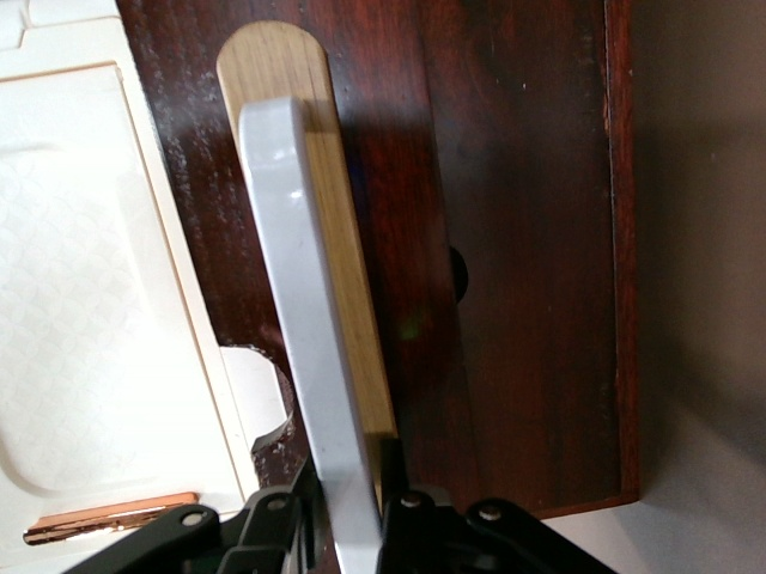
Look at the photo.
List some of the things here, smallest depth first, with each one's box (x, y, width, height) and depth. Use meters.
light wooden stick: [217, 22, 179, 460]; 0.110 m
white plastic tray: [0, 18, 284, 556]; 0.276 m

